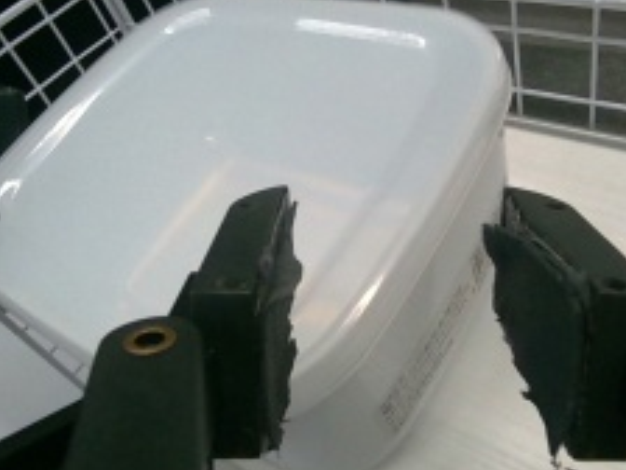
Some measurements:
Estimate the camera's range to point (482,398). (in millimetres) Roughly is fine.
Approx. 156 mm
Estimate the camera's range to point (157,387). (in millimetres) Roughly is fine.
Approx. 63 mm
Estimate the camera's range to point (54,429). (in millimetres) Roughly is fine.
Approx. 69 mm
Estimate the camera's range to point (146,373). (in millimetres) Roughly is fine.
Approx. 65 mm
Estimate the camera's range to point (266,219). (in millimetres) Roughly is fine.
Approx. 92 mm
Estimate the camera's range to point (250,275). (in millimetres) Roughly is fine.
Approx. 78 mm
